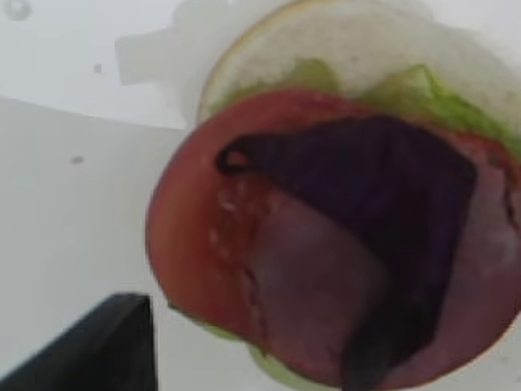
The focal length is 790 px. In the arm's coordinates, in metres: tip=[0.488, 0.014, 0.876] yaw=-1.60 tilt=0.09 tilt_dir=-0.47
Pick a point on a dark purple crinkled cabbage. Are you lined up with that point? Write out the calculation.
Dark purple crinkled cabbage: pixel (391, 181)
Spot straight below the gripper: (344, 249)
Error right in the image: about 0.009 m
Error up in the image: about 0.015 m
Image right, in the arm's axes = (cos(yaw), sin(yaw)) = (cos(-1.60), sin(-1.60)) = (-0.029, -1.000)
Image up, in the arm's axes = (-sin(yaw), cos(yaw)) = (1.000, -0.029)
Move = error right * image right + error up * image up = 0.009 * (-0.029, -1.000) + 0.015 * (1.000, -0.029) = (0.015, -0.009) m
Goal = tip + move = (0.488, 0.014) + (0.015, -0.009) = (0.503, 0.005) m
Length of the move = sqrt(0.015^2 + (-0.009)^2) = 0.017 m
Lined up (within 0.02 m)? 0.017 < 0.02, so yes
